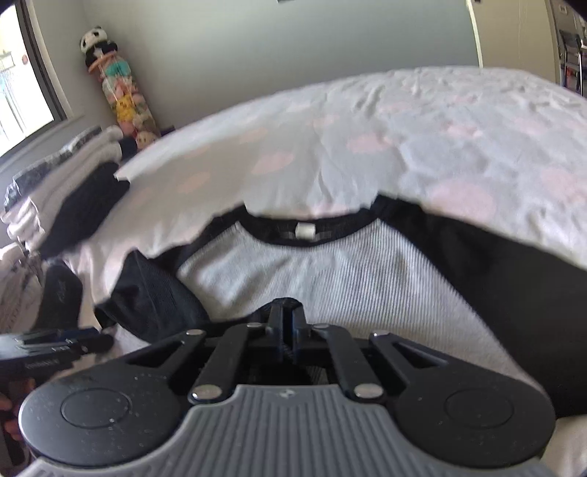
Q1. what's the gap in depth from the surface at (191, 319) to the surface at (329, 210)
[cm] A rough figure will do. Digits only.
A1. 8

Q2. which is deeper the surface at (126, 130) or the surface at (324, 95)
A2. surface at (126, 130)

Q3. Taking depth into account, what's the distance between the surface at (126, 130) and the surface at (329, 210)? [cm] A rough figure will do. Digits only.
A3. 207

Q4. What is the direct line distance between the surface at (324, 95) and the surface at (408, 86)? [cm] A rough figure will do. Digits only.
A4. 24

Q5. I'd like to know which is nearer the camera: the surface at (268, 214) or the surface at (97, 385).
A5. surface at (97, 385)

